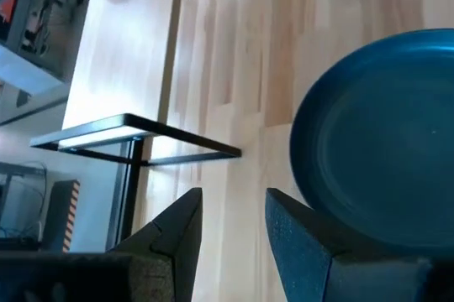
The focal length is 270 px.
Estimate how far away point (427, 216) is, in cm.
22.3
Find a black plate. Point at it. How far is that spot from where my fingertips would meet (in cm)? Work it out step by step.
Where the fingertips would meet: pixel (238, 200), depth ~ 11.0 cm
Black plate: pixel (385, 143), depth ~ 25.6 cm
Forward = object depth - fingertip depth = 25.6 - 11.0 = 14.6 cm
Right of the fingertips ~ 15.3 cm
Down from the fingertips ~ -2.9 cm
Distance = sqrt(forward**2 + right**2 + down**2) = sqrt(14.6**2 + 15.3**2 + (-2.9)**2) = 21.3 cm
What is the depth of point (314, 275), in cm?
6.7
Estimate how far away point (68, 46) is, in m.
3.235
